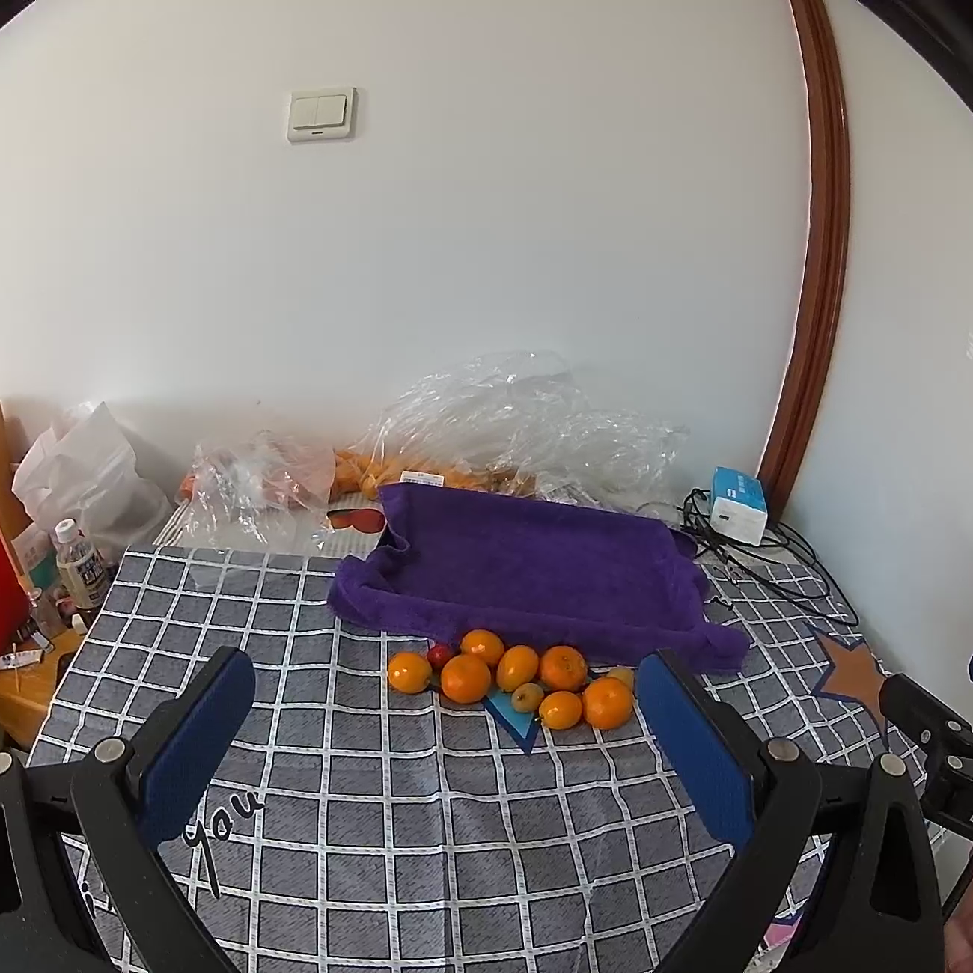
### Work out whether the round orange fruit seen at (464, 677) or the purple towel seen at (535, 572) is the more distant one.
the purple towel

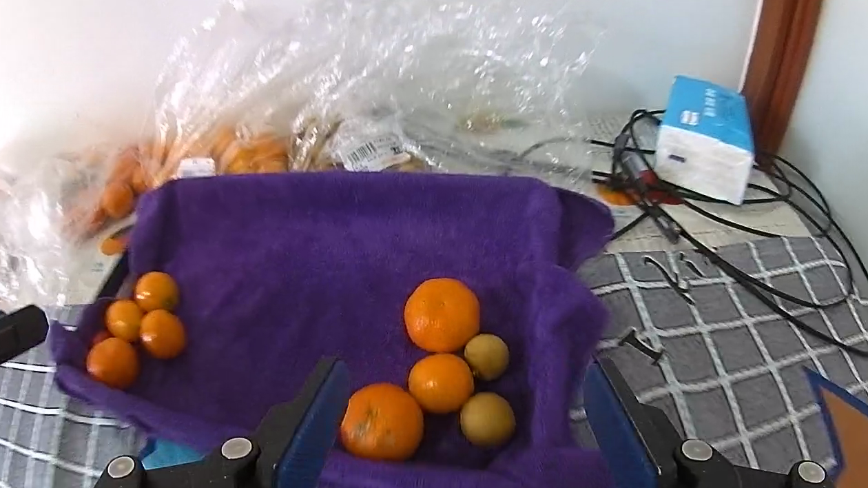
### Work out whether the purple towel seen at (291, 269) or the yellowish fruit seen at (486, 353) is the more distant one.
the purple towel

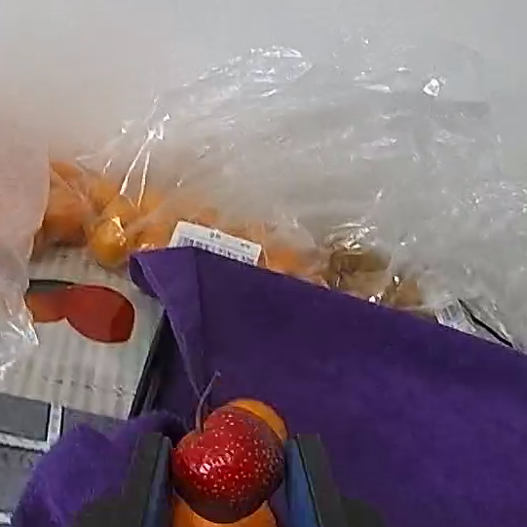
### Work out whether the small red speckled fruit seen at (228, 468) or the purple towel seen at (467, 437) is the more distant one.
the purple towel

